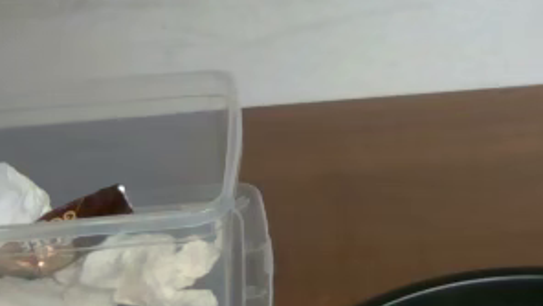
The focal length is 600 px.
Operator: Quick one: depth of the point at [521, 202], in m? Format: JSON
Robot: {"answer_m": 0.443}
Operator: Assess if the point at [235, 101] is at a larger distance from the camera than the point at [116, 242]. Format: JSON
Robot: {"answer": true}
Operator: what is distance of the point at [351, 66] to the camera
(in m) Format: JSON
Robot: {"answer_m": 0.617}
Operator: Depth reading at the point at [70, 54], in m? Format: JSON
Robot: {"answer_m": 0.593}
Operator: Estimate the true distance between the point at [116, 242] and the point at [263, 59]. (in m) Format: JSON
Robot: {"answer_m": 0.371}
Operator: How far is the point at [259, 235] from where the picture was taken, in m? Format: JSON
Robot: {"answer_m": 0.420}
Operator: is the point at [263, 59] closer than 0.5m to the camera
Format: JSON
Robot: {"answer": false}
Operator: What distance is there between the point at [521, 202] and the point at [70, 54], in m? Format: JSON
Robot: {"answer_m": 0.435}
